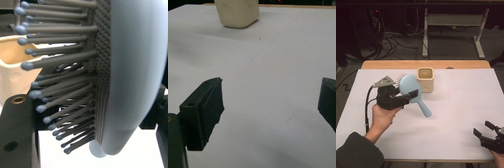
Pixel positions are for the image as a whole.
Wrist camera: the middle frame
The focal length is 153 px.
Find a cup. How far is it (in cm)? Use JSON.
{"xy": [236, 12], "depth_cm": 32.2}
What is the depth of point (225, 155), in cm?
13.3
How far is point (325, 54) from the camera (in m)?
0.231
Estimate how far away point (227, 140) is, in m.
0.144
